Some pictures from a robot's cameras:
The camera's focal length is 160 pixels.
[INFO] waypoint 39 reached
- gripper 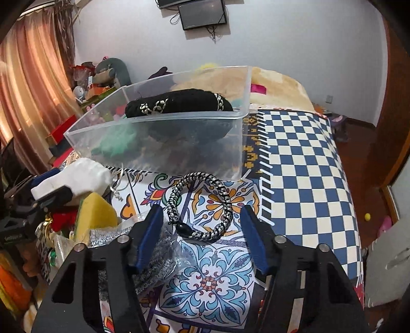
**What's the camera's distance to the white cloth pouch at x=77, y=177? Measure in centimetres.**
15.5 cm.

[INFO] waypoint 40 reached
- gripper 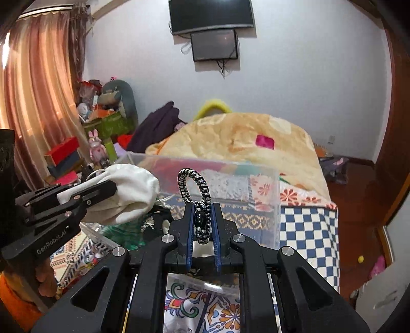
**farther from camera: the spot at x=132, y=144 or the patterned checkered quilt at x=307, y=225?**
The spot at x=132, y=144.

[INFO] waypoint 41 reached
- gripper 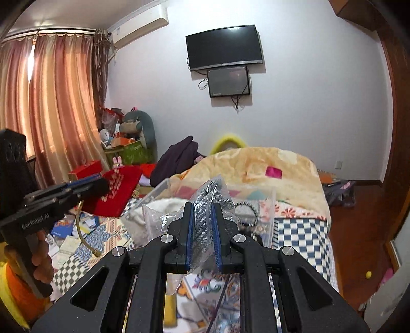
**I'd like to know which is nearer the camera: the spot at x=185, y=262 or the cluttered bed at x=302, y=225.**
The spot at x=185, y=262.

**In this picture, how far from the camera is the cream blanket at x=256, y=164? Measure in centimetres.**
78.4 cm.

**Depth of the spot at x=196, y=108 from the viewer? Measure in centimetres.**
159.4 cm.

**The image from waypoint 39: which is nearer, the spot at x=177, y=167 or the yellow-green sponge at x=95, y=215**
The yellow-green sponge at x=95, y=215.

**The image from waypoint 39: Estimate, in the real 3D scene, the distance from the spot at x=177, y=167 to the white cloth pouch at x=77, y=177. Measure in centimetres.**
13.2 cm.

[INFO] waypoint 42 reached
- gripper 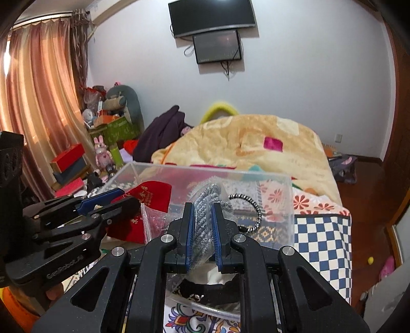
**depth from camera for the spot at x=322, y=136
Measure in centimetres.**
122.4 cm.

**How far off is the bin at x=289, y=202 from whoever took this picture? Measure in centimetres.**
14.0 cm.

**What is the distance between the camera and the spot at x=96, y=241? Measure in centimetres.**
8.3 cm.

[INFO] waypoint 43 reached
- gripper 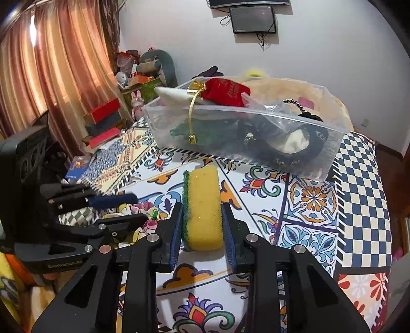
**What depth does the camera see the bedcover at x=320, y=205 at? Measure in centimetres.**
12.7 cm.

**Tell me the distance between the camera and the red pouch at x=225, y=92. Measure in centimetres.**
17.6 cm.

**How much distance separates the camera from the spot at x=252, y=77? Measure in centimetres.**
24.2 cm.

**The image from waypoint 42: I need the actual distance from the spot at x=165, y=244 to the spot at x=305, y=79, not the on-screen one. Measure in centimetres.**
157.1 cm.

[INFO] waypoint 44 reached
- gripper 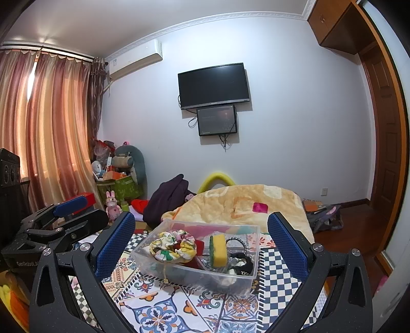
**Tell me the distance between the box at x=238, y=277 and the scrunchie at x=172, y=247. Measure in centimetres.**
13.6 cm.

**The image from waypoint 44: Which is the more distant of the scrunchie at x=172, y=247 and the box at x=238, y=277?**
The scrunchie.

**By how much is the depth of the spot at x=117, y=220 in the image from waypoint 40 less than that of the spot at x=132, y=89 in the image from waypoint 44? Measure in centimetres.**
163.0 cm.

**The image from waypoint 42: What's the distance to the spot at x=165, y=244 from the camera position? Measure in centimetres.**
7.2 cm.

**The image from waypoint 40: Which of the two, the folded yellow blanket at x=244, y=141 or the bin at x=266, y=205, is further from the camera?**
The folded yellow blanket.

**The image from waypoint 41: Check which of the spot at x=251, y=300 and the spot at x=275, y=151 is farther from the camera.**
The spot at x=275, y=151.

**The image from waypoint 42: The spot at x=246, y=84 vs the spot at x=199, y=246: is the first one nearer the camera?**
No.

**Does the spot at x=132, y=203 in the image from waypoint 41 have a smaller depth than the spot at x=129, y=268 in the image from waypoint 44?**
No.

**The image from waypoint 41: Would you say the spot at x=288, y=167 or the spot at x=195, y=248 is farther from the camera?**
The spot at x=288, y=167.

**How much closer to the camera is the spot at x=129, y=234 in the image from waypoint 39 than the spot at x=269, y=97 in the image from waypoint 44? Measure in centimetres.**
132.9 cm.

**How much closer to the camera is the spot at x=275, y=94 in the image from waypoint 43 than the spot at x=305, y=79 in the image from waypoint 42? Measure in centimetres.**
75.9 cm.

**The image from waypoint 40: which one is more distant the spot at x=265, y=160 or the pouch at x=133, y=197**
The spot at x=265, y=160.

